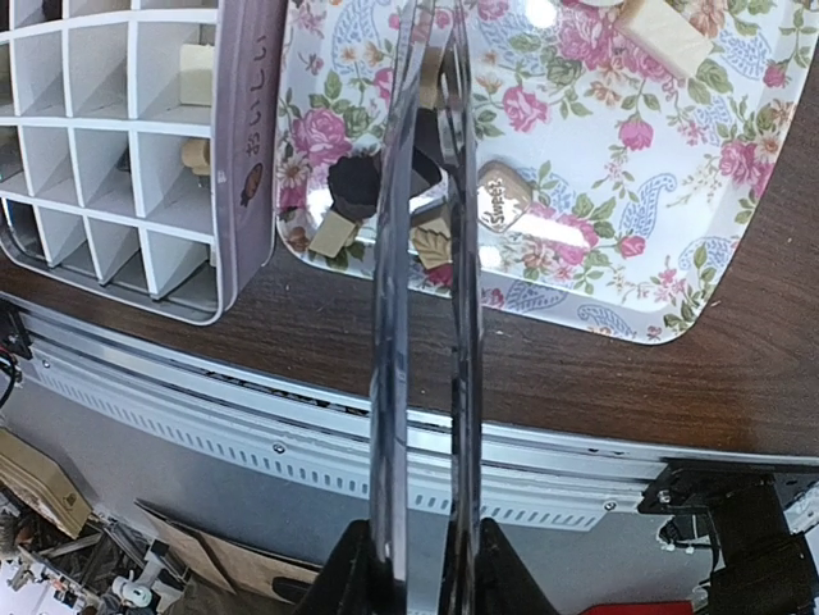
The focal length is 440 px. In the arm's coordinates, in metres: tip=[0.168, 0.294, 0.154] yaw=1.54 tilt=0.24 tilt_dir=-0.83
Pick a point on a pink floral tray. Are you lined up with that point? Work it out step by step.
Pink floral tray: pixel (646, 165)
Going straight down, the gripper lands at: (468, 254)
Offset right in the image ≈ 0.078 m
Offset up in the image ≈ 0.053 m
Image right, in the arm's axes = (cos(yaw), sin(yaw)) = (cos(1.54), sin(1.54)) = (0.031, 1.000)
Image up, in the arm's axes = (-sin(yaw), cos(yaw)) = (-1.000, 0.031)
Move = offset right × image right + offset up × image up = 0.078 × (0.031, 1.000) + 0.053 × (-1.000, 0.031) = (-0.051, 0.080) m
New position = tip + move = (0.168, 0.294) + (-0.051, 0.080) = (0.117, 0.374) m
Length of the move = √((-0.051)² + 0.080²) = 0.095 m
Lined up (within 0.02 m)? 0.095 ≥ 0.02, so no
